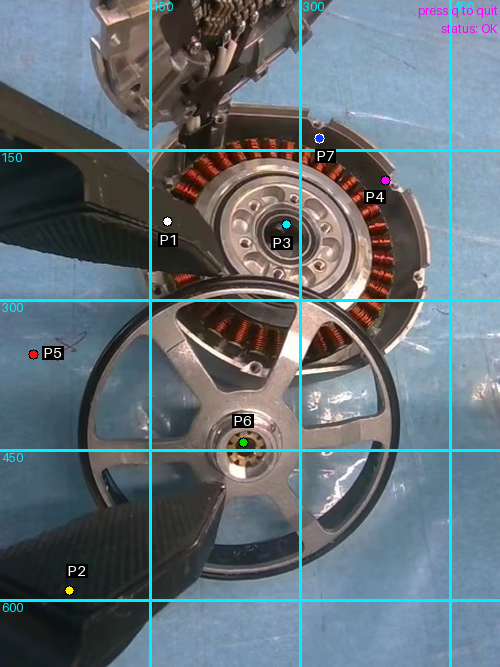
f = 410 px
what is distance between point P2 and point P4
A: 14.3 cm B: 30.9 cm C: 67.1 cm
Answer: A
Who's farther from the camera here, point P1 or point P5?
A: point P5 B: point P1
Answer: A
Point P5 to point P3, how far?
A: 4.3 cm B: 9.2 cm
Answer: B
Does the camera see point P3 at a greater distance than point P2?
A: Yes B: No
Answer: A
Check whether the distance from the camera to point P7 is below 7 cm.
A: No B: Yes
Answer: A
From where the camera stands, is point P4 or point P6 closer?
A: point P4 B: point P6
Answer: B
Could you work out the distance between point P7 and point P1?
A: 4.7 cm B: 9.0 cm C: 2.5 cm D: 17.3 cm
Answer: B
